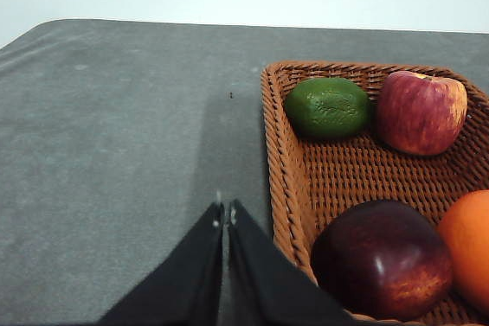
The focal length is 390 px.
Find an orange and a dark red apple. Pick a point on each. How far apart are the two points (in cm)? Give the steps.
Orange: at (470, 248), depth ≈ 20.7 cm
Dark red apple: at (381, 257), depth ≈ 19.0 cm
Gap in the image plane ≈ 5.3 cm
Depth gap = 20.7 - 19.0 = 1.7 cm
Straight-line distance = √(gap in the image plane² + depth gap²) = √(5.3² + 1.7²) = 5.6 cm
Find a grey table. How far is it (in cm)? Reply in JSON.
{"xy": [96, 153], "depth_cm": 36.7}
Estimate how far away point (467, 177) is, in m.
0.32
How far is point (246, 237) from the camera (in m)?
0.10
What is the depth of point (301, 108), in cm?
34.9
